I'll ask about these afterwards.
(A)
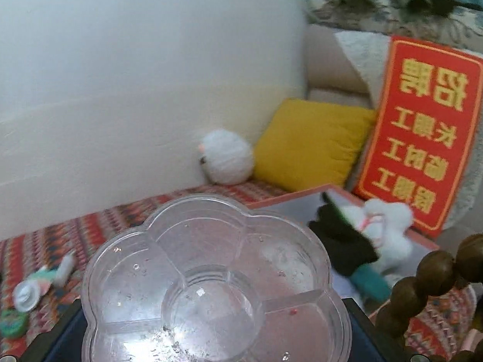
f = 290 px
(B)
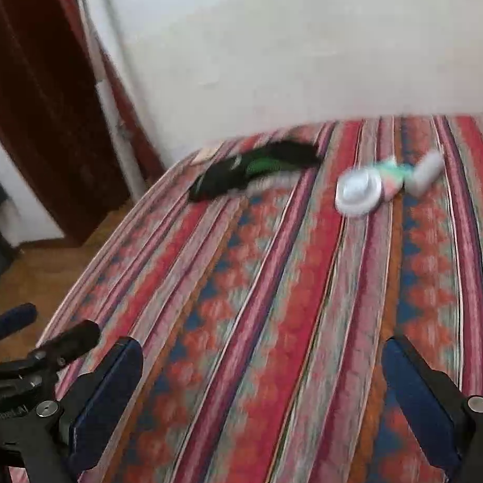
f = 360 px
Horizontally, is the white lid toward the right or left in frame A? Left.
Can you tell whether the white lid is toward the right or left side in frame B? Right.
